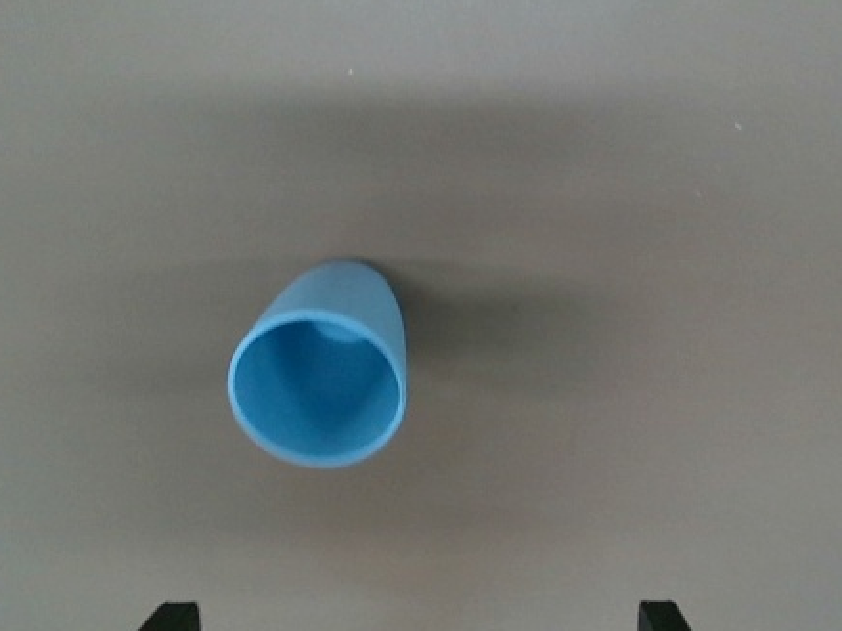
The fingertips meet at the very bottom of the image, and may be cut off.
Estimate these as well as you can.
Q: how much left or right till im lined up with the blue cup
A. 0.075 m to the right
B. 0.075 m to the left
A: B
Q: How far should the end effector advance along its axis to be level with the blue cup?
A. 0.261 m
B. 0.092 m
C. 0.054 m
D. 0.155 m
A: A
